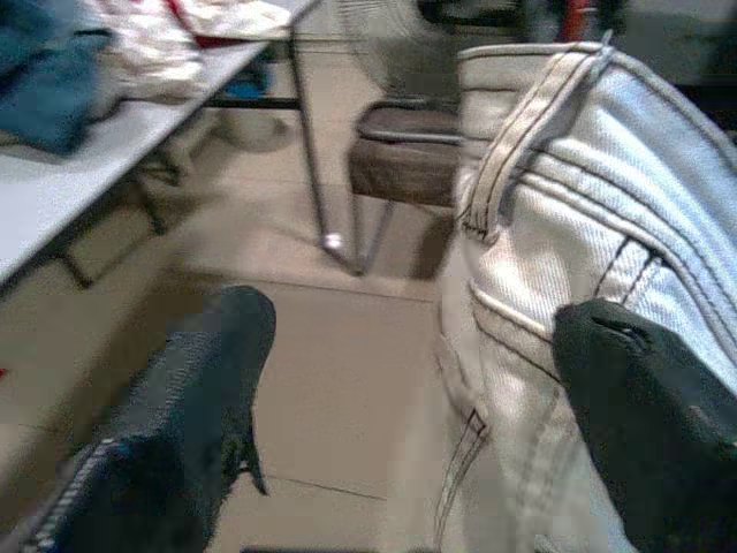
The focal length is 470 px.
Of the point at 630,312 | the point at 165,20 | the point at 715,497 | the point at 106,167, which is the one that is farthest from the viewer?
the point at 165,20

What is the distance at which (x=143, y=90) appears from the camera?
609mm

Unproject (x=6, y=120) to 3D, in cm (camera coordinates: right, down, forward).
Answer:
(-38.2, -16.5, 48.1)

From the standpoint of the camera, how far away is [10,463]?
0.896m

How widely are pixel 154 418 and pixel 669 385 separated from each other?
7.1 centimetres

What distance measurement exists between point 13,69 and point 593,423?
25.25 inches

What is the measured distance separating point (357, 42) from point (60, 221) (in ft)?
2.651

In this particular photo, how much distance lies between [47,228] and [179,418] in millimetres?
434

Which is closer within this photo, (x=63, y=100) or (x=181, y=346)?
(x=181, y=346)

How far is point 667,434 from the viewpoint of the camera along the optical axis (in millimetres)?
66

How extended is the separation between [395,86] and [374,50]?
99 mm

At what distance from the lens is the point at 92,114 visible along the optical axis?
0.546 m

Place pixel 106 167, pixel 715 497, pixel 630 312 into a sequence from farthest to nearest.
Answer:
pixel 106 167 > pixel 630 312 > pixel 715 497

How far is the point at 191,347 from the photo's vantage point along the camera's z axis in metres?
0.070

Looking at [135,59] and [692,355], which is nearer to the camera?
[692,355]

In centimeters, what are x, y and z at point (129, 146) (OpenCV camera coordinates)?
(-27.0, -14.5, 51.1)

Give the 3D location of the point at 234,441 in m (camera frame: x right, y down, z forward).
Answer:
(-0.022, 0.026, 0.075)

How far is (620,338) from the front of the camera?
0.078 metres

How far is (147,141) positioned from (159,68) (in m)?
0.158

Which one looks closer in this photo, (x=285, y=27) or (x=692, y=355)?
(x=692, y=355)

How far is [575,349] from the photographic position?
0.090 meters

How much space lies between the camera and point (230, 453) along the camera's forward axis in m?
0.073

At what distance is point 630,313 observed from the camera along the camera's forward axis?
0.084 m
